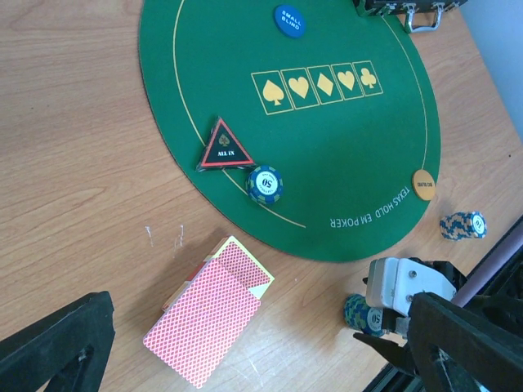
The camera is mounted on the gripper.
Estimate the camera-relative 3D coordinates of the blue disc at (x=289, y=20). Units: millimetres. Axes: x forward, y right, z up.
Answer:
[432, 43, 242]
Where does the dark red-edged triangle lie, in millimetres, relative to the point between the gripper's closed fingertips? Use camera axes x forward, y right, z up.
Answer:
[244, -37, 83]
